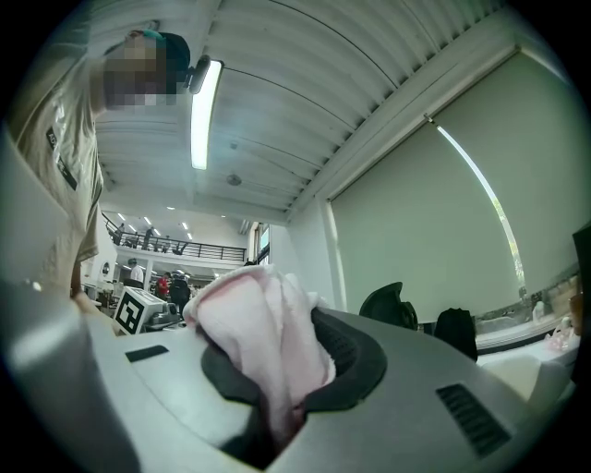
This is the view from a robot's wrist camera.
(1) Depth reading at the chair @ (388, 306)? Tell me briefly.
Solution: 0.42 m from the camera.
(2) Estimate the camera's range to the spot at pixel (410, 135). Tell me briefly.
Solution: The depth is 1.10 m.
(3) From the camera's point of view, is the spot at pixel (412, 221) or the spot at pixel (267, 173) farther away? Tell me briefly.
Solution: The spot at pixel (267, 173) is farther.
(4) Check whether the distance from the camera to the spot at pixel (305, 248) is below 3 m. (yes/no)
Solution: Yes
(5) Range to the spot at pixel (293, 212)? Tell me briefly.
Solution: The camera is 2.89 m from the spot at pixel (293, 212).
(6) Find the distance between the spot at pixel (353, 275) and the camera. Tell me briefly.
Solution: Somewhere near 1.69 m.
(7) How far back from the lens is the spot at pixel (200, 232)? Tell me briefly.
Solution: About 6.96 m.
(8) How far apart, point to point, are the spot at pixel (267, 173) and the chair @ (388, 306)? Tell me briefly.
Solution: I get 2.26 m.
